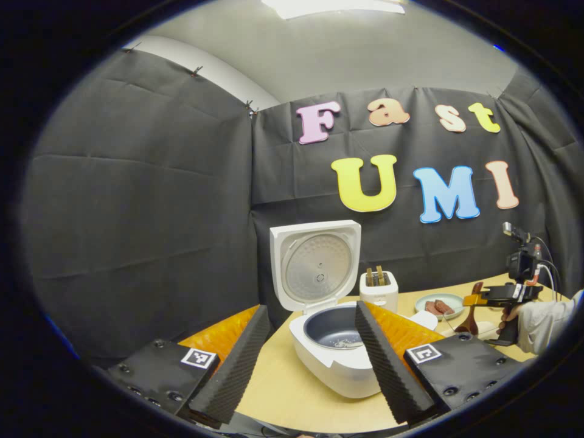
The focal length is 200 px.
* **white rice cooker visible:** True
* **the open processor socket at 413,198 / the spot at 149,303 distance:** No open processor socket in this image
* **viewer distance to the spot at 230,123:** 1137mm
